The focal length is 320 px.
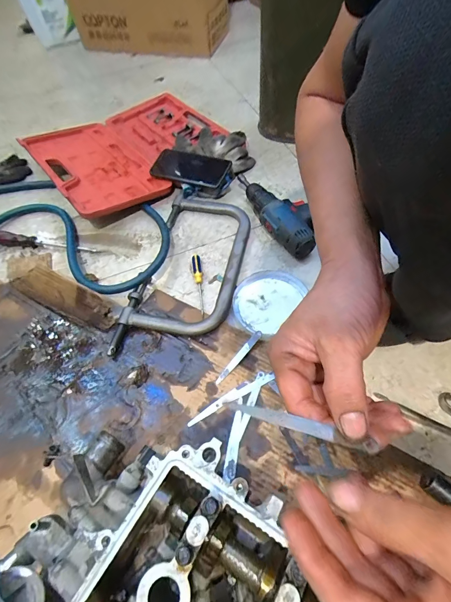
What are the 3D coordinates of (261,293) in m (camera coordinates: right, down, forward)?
(0.059, -0.012, 0.531)

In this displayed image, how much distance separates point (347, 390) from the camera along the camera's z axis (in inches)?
7.53

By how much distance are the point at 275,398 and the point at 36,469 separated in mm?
321

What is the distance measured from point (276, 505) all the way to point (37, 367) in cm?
39.5

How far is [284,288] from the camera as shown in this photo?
1.765 feet

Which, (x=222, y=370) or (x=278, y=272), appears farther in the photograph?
(x=278, y=272)

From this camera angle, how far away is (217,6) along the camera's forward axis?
106.0 cm

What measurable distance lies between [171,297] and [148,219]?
193 mm

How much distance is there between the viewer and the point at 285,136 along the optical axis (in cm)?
73.8

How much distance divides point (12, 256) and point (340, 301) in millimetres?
626

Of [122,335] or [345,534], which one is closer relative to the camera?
[345,534]

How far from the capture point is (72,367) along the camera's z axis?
0.484 m

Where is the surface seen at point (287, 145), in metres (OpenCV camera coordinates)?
(0.145, -0.363, 0.762)

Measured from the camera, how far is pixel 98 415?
44.3cm

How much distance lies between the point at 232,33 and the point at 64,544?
59.02 inches

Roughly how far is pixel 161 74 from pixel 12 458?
3.583 feet

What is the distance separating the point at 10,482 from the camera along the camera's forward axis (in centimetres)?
40.6

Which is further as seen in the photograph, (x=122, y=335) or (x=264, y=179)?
(x=264, y=179)

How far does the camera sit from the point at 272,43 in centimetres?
63.6

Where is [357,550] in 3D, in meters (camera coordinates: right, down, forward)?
(0.071, 0.134, 0.175)

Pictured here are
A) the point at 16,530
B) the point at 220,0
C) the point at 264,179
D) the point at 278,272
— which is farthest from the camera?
the point at 220,0

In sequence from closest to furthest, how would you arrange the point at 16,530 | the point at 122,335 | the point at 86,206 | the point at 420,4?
the point at 420,4
the point at 16,530
the point at 122,335
the point at 86,206

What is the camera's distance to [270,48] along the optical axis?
642 mm
